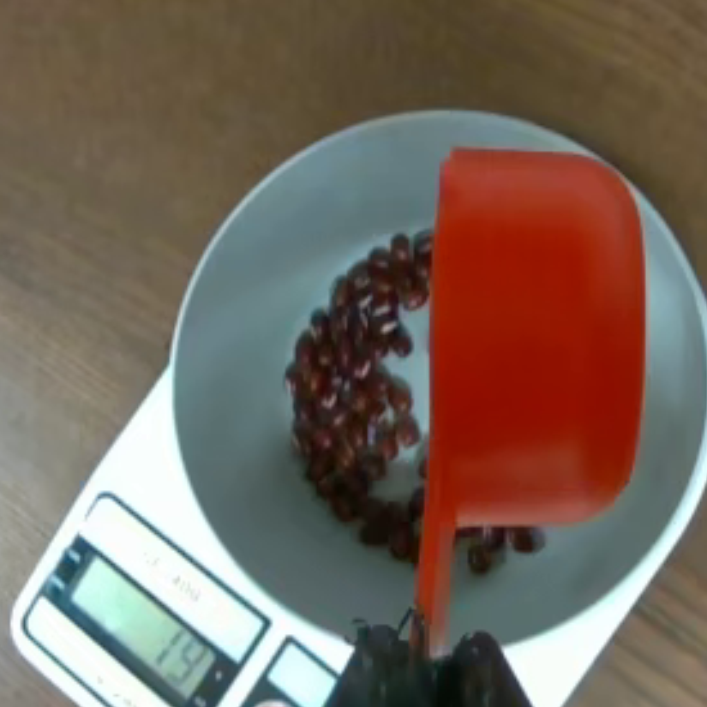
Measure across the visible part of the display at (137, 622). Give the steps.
Physical span ≈ 5.0 cm
Endpoints: (80, 573), (201, 677)
Apparent span = √((201 - 80)² + (677 - 573)²) = 160 px
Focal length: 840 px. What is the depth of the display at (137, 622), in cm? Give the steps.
Distance = focal length × physical span / apparent span = 840 × 5.0 / 160 = 26.2 cm
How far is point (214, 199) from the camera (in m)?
0.289
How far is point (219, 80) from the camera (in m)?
0.295
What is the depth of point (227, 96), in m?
0.294
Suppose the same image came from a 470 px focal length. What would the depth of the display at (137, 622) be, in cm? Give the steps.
Distance = focal length × physical span / apparent span = 470 × 5.0 / 160 = 14.7 cm
